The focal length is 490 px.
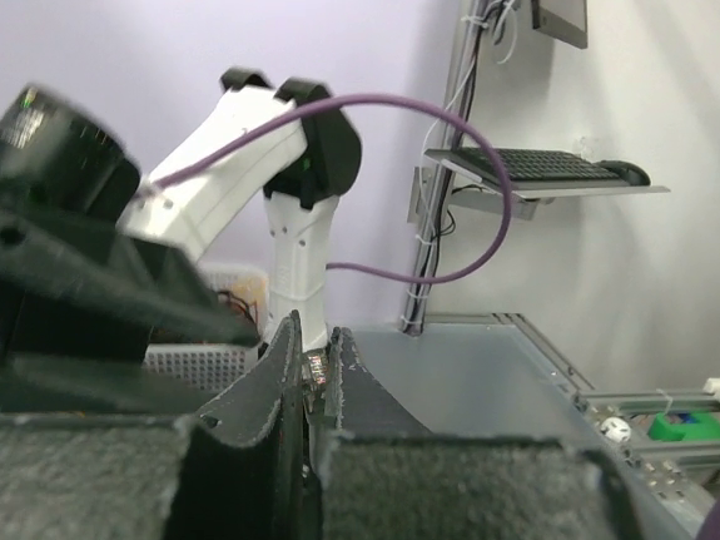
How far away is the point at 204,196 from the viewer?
1.097 ft

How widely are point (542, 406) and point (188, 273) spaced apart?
2.476 feet

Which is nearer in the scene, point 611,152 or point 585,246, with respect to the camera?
point 611,152

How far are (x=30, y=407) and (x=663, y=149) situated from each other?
1.193m

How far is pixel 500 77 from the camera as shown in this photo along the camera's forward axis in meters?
0.882

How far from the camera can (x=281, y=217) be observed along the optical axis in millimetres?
474

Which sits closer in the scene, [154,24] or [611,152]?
[154,24]

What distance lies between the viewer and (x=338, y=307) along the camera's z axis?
93.8 cm

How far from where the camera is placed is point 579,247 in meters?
1.091

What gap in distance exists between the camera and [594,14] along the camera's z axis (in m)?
0.883

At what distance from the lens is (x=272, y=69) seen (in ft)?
2.465

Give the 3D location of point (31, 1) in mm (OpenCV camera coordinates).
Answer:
(-438, -358, 638)

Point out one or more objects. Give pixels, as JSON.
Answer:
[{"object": "small clear plug", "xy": [314, 371]}]

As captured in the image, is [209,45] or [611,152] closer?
[209,45]

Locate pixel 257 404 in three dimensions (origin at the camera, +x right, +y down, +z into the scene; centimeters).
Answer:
(-1.8, 2.3, 8.5)

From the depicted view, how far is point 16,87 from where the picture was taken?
0.671 metres

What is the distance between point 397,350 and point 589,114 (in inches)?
23.15

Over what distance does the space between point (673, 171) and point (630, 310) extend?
342 millimetres
